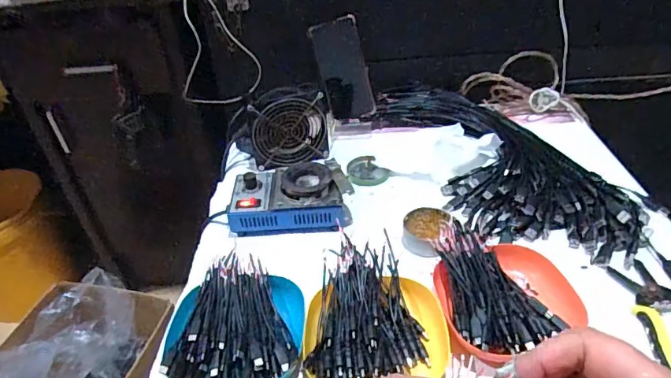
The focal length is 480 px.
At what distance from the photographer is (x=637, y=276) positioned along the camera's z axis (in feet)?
1.751

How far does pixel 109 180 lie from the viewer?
39.92 inches

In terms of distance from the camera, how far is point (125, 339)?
2.908 feet

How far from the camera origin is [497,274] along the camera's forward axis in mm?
512

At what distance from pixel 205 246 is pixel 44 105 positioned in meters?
0.526

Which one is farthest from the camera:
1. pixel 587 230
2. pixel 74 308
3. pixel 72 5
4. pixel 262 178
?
pixel 74 308

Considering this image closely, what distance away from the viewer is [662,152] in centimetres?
99.8

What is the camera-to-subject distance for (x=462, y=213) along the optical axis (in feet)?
2.086

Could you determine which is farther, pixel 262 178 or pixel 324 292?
pixel 262 178

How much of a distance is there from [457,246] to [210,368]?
0.283m

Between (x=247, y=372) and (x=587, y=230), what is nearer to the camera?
(x=247, y=372)

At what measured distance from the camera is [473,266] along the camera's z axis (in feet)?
1.680

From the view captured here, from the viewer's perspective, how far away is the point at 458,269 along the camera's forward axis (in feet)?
1.692

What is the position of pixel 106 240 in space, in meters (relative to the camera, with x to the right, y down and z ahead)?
(-0.534, 0.121, 1.128)

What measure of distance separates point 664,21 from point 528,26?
0.288m

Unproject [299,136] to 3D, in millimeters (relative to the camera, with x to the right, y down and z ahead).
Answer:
(-56, -81, 750)

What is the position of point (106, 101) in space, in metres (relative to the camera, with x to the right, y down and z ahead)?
(-0.434, -0.167, 0.916)

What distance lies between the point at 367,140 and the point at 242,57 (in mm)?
263

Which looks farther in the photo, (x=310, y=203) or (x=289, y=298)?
(x=310, y=203)

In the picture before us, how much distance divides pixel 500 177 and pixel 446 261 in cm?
20.6

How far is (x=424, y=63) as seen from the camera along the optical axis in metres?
0.848

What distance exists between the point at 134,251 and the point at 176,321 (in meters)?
0.684

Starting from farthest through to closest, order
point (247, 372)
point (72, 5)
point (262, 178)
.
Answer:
1. point (72, 5)
2. point (262, 178)
3. point (247, 372)
